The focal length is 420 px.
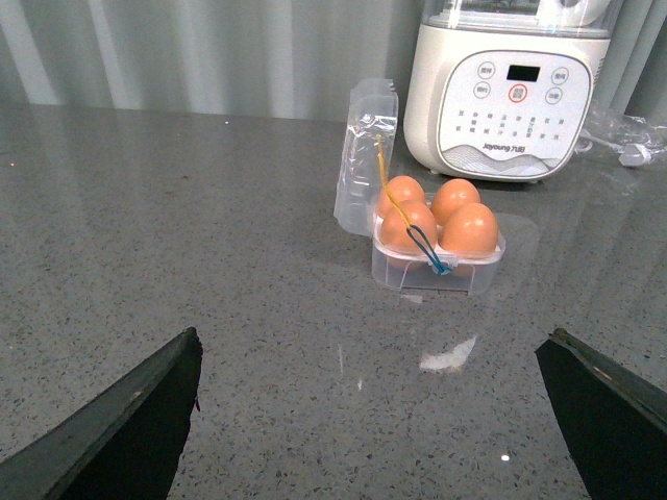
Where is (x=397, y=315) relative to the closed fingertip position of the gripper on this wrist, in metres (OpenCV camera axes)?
(0.037, 0.020, 0.191)

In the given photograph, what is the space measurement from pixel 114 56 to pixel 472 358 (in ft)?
2.468

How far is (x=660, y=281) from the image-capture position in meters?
0.345

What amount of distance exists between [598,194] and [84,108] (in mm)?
820

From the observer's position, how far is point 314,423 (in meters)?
0.216

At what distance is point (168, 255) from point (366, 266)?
16.4 centimetres

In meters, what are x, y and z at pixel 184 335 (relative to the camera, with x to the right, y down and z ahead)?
(-0.034, 0.018, 0.095)

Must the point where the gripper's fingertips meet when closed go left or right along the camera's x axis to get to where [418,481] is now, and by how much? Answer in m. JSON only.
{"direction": "right", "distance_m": 0.031}

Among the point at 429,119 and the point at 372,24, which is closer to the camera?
the point at 429,119

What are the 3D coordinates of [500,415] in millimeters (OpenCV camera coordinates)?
(92, 87, 226)

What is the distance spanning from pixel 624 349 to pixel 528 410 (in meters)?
0.100

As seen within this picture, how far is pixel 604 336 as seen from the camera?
0.284 meters

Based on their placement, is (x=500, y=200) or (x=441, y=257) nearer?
(x=441, y=257)

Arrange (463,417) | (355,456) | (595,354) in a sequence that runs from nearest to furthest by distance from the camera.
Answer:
(595,354)
(355,456)
(463,417)

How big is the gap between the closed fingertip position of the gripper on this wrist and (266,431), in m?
0.136

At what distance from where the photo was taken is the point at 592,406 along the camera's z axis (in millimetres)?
83

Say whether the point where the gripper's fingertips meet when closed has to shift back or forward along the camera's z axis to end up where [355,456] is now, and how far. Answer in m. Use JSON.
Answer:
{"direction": "forward", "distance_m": 0.100}

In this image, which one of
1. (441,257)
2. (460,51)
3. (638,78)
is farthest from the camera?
(638,78)

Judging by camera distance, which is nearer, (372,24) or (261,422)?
(261,422)

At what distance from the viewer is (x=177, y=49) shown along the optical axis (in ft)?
2.261

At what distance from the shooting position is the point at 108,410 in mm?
70

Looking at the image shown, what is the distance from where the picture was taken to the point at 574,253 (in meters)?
0.380

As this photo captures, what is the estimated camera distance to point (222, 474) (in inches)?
7.56

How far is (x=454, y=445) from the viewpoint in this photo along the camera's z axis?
0.688 feet

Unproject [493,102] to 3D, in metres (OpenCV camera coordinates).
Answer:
(0.168, -0.162, 0.434)

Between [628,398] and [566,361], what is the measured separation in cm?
1.6

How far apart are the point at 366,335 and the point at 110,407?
0.699 ft
